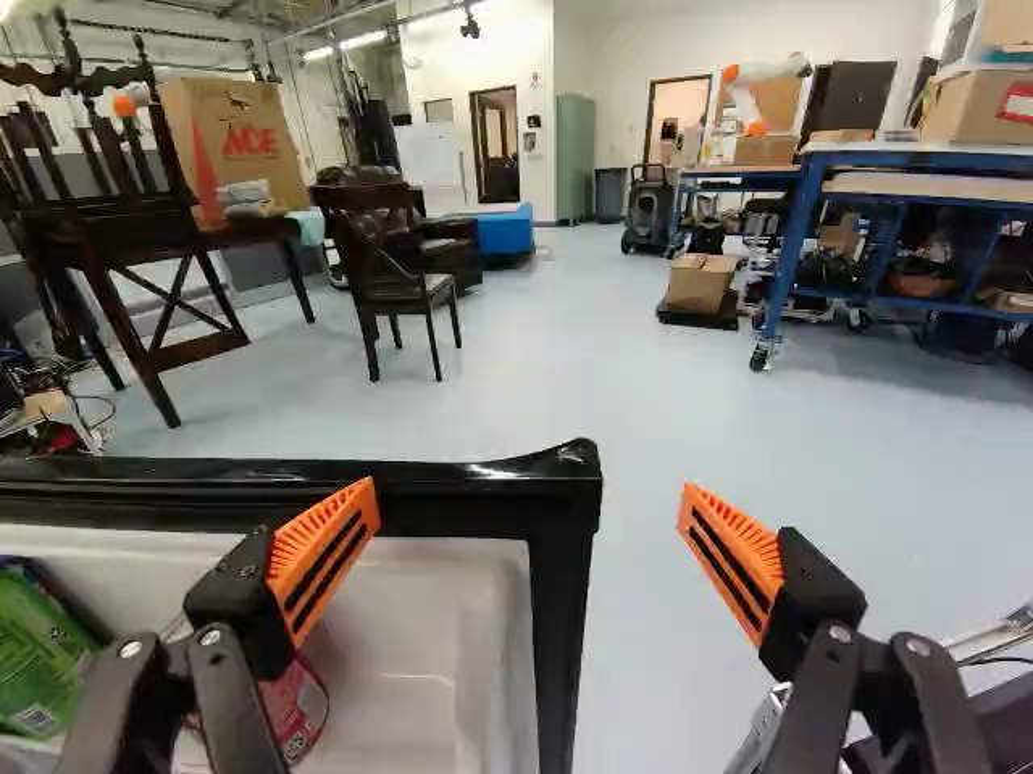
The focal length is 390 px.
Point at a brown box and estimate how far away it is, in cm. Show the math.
Location: (701, 278)
Endpoints: (670, 276), (727, 287)
Apparent size = sqrt((727 - 670)^2 + (287 - 276)^2) = 58 px
True size ≈ 37.9 cm
Distance from the camera = focal length * true size / apparent size = 390 * 37.9 / 58 = 254.8 cm
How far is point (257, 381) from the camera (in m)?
2.05
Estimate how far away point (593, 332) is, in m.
2.54
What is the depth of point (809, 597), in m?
0.11
